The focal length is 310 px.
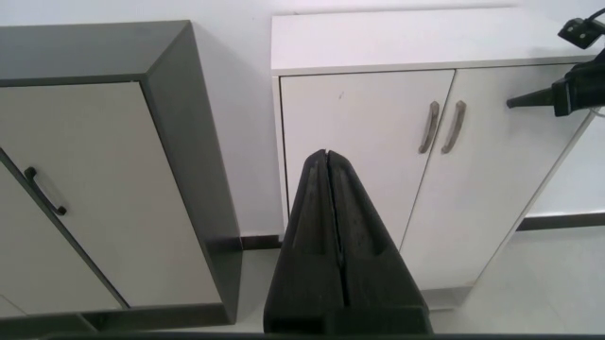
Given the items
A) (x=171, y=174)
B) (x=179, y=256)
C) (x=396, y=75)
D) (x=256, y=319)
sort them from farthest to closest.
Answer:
(x=256, y=319) > (x=179, y=256) > (x=171, y=174) > (x=396, y=75)

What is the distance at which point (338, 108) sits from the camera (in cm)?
48.8

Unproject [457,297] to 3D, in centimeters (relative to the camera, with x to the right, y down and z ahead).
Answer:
(47.9, 38.0, 95.4)

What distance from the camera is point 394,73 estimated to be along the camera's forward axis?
0.460 m

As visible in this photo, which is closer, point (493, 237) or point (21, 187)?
point (21, 187)

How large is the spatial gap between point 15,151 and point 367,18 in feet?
2.199

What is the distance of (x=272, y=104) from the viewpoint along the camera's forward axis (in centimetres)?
79.1

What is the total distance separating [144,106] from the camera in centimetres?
46.5

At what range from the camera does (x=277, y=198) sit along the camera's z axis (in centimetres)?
100.3

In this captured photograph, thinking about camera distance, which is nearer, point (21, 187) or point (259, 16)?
point (21, 187)

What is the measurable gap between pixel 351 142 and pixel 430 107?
0.139 m

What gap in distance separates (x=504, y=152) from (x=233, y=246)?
78.4 centimetres

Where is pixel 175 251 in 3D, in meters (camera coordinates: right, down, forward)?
(-0.287, 0.173, 0.699)

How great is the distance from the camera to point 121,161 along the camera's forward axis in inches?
20.80

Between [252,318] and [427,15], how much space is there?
945 millimetres

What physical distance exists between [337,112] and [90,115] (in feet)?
1.247

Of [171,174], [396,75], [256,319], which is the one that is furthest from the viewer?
[256,319]

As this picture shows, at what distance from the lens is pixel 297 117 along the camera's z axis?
1.616 ft

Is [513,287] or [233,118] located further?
[513,287]

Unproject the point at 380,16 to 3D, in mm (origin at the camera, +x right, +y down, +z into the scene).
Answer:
(160, -325, 629)

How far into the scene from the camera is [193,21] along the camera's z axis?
0.656 meters

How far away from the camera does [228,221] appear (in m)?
0.942

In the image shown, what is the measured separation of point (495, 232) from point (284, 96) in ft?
2.030
